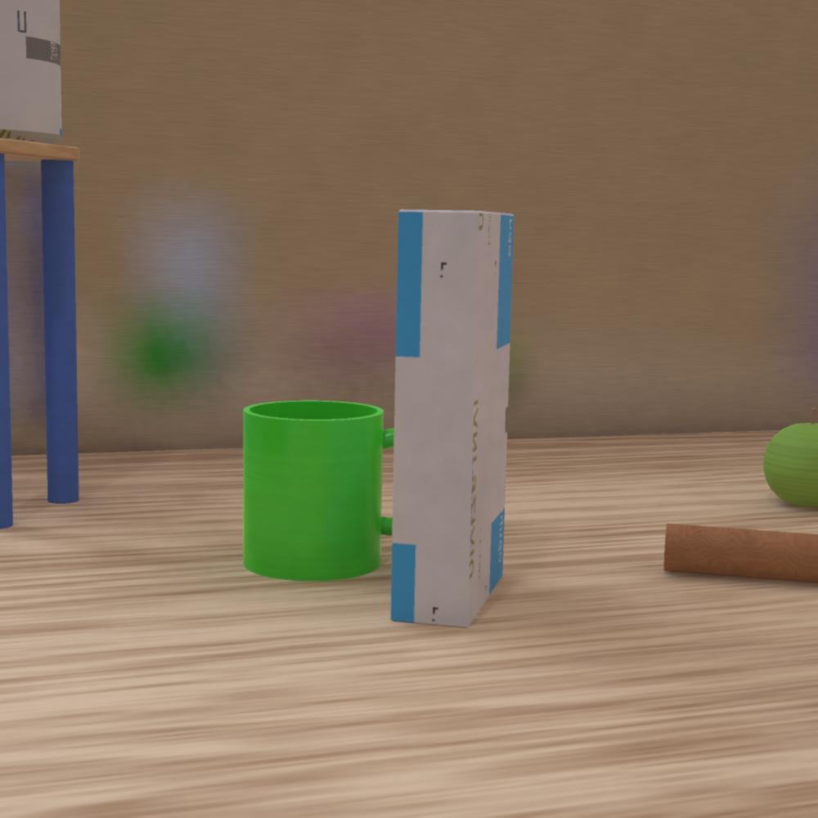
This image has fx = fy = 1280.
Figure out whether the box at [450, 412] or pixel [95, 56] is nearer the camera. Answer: The box at [450, 412] is the nearer one.
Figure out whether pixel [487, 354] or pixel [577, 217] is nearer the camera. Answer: Pixel [487, 354] is the nearer one.
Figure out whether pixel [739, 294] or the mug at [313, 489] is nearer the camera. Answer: The mug at [313, 489] is the nearer one.
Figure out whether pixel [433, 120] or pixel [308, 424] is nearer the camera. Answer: Pixel [308, 424] is the nearer one.
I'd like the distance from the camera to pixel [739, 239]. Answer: Approximately 113.4cm.
